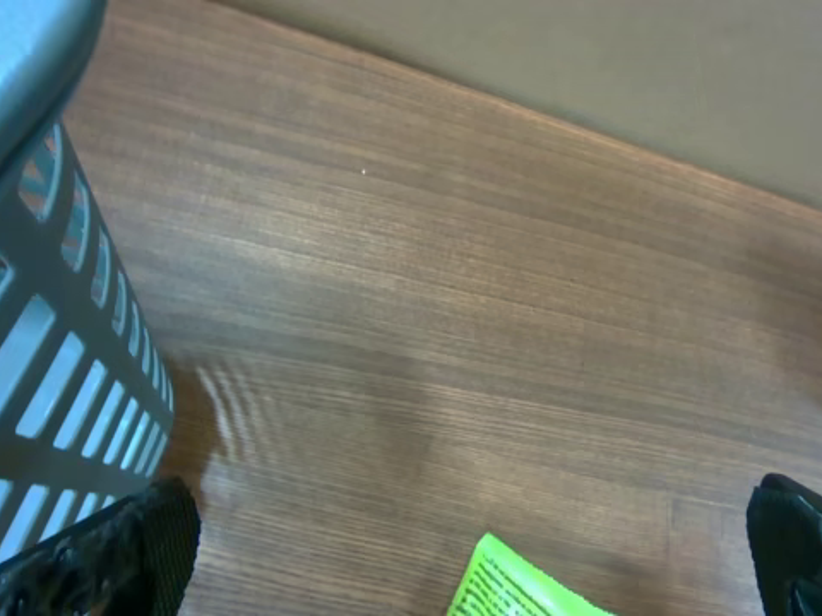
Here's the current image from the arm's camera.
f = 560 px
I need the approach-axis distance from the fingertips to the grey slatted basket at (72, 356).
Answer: 0.061 m
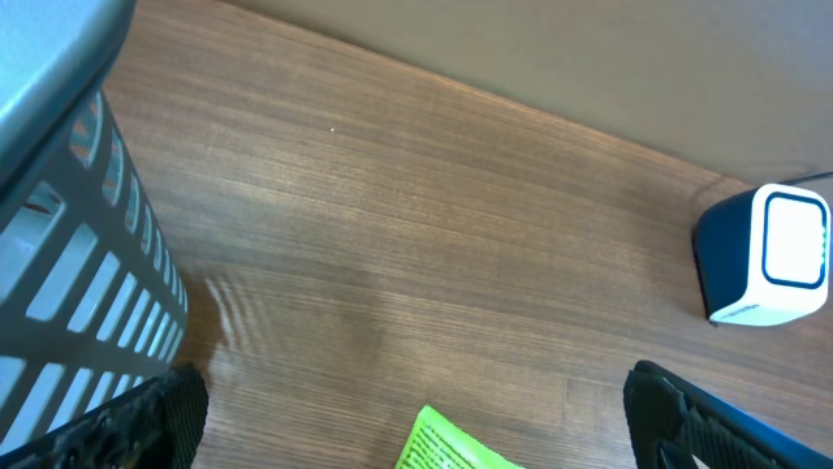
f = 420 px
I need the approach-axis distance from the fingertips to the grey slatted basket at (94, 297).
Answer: 0.048 m
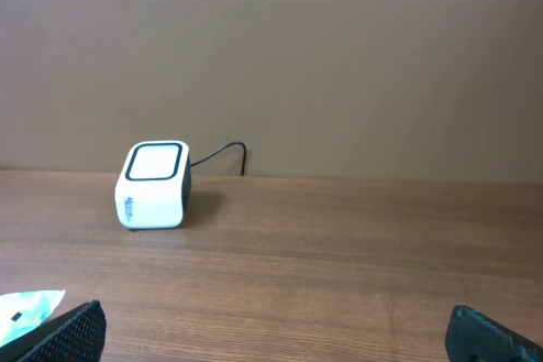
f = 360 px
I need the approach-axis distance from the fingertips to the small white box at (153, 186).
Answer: 0.357 m
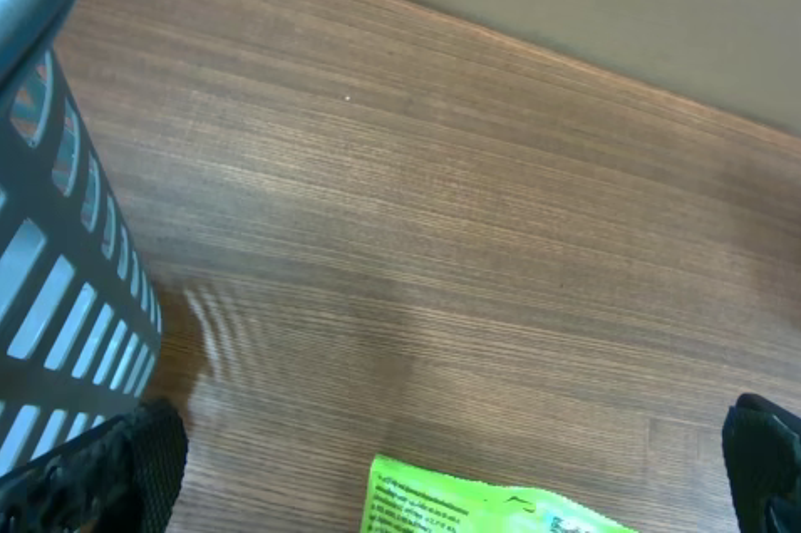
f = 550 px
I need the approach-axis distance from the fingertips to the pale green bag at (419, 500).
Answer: 0.128 m
